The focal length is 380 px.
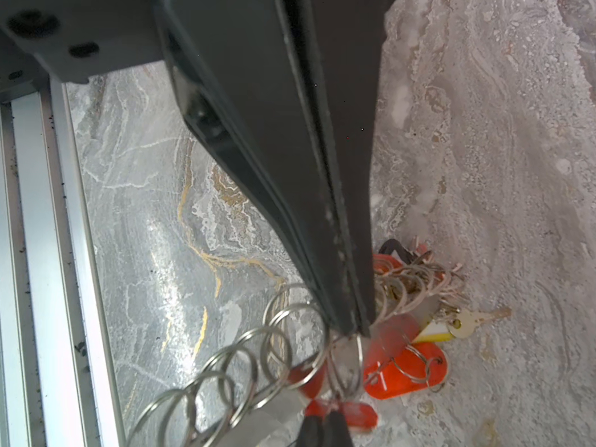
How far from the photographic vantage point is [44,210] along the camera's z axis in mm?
272

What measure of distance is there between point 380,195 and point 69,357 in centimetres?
21.2

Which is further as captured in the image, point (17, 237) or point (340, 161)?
point (17, 237)

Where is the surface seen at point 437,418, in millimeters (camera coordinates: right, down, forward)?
(77, 100, 210)

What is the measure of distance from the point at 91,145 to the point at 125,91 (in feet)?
0.15

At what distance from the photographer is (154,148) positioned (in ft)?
0.91

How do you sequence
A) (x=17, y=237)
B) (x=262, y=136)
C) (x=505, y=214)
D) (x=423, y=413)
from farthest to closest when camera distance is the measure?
(x=17, y=237) → (x=505, y=214) → (x=423, y=413) → (x=262, y=136)

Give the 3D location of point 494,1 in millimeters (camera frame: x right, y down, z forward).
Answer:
(154, -162, 289)

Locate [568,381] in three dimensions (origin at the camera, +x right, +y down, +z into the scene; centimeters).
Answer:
(15.2, 8.3, 20.8)

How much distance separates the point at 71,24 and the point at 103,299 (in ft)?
0.68

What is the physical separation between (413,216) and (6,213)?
27.2 cm

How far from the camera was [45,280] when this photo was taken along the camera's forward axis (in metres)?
0.26

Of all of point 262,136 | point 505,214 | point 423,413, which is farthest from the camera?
point 505,214

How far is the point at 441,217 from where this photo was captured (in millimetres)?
243

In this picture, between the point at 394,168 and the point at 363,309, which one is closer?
the point at 363,309

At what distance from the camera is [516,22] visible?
281 millimetres

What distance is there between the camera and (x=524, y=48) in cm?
27.3

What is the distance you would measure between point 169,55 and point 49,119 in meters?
0.27

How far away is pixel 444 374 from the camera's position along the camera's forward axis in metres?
0.21

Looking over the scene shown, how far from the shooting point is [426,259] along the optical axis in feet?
0.77

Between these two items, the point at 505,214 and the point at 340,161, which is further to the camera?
the point at 505,214

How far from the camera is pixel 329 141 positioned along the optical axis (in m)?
0.08

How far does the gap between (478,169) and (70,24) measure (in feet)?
0.79
